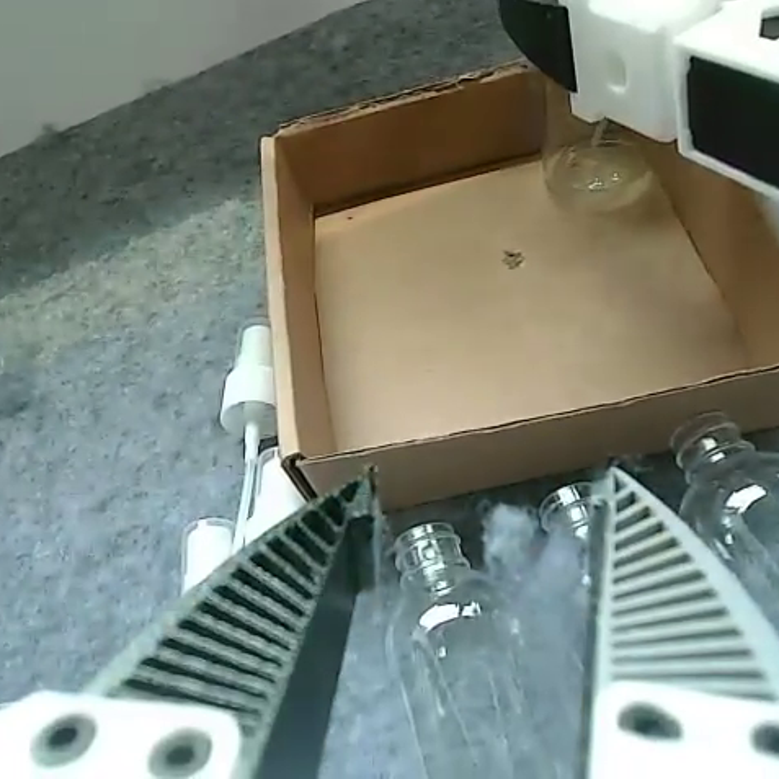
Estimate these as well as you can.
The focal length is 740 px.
What's the depth of the cardboard box located at x=477, y=337 in this frame?
around 26.2 cm
To pick up the cardboard box located at x=477, y=337, how wide is it across?
around 15.2 cm
Quick one: depth of the bottle located at x=454, y=639?
around 20.9 cm
